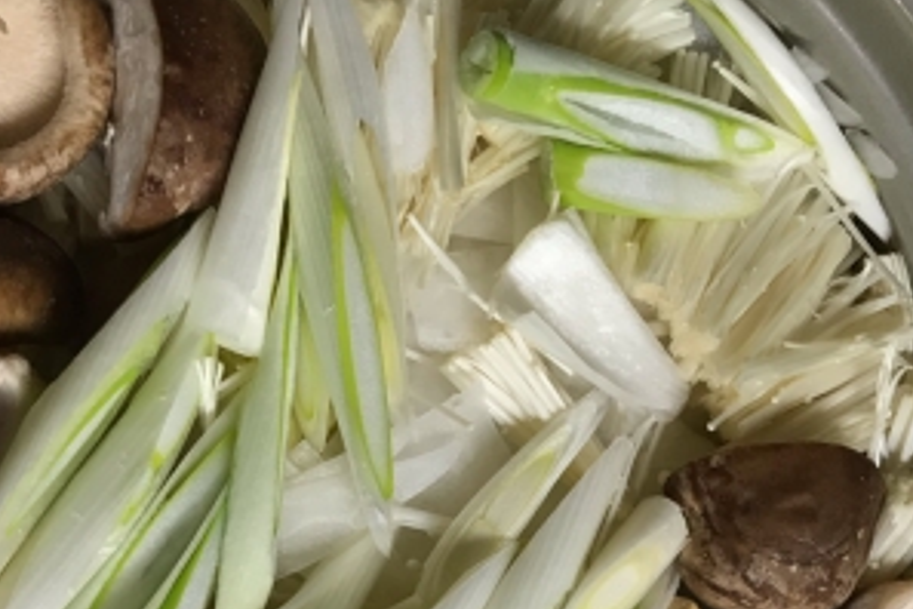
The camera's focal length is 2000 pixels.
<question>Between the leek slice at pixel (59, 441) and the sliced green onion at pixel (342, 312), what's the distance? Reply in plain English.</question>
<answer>Somewhere around 5.9 cm.</answer>
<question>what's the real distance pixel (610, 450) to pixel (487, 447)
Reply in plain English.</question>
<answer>My estimate is 2.6 cm.</answer>
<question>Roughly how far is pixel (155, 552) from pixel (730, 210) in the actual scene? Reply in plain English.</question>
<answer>13.8 cm</answer>
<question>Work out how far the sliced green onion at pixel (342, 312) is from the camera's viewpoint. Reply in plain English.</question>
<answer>38.3 cm from the camera.</answer>
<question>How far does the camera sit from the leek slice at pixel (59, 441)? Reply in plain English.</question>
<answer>It's 37.4 cm away.</answer>
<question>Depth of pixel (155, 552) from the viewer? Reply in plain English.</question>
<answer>Somewhere near 39.3 cm.</answer>
